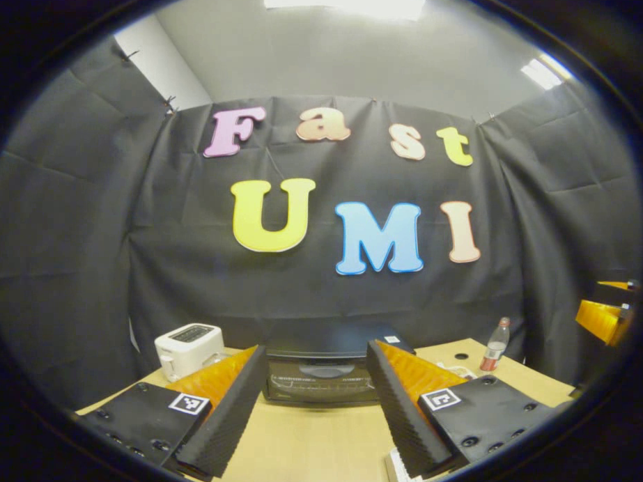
(1) From this vantage point, how far off is the white toaster at (188, 348)?
Solution: ~16.9 in
(2) I wonder if point (376, 346) is further away from the camera than the black electric oven at (317, 381).
Solution: no
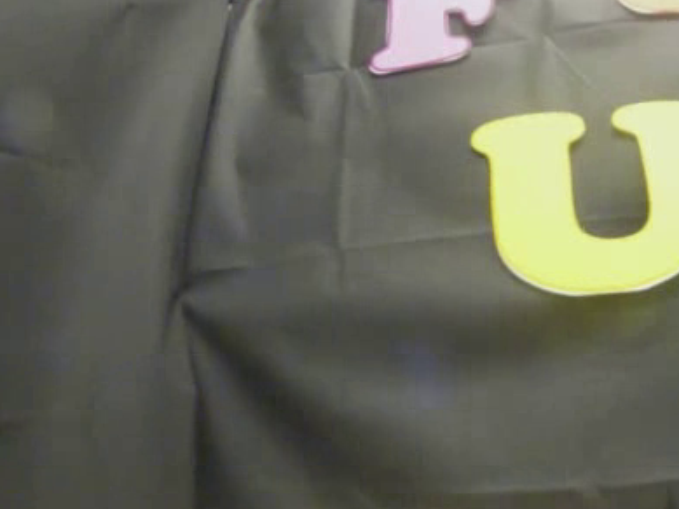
(3) From this vantage point, how far off is point (571, 140)?
Solution: ~30.3 in
(4) I wonder if point (653, 363) is further away from the camera than point (456, 124).
Solution: no
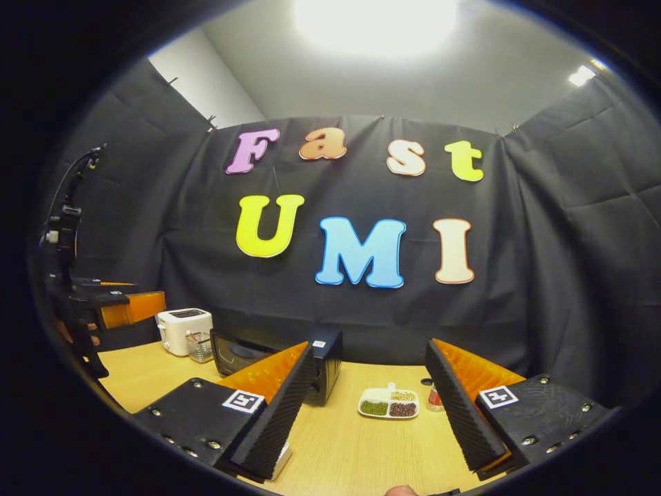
(5) From this vantage point, how far off is the oven at (247, 355)?
Solution: ~18.5 in
(6) I wonder if point (232, 215) is further away from the camera than point (424, 242).
Solution: yes
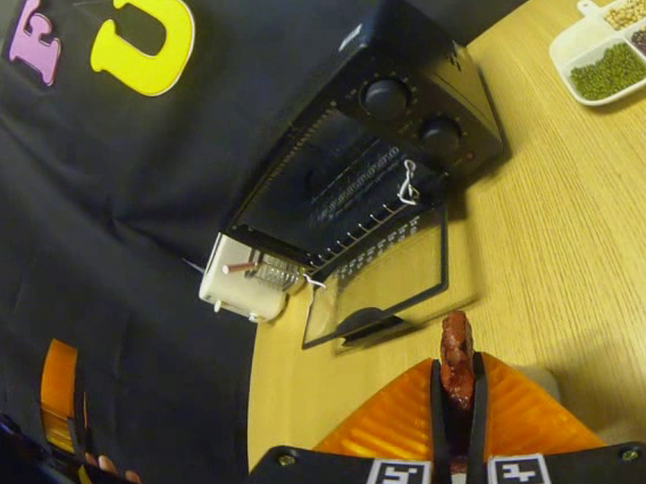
(7) From this vantage point, how far off is point (196, 332)?
Solution: ~50.0 in
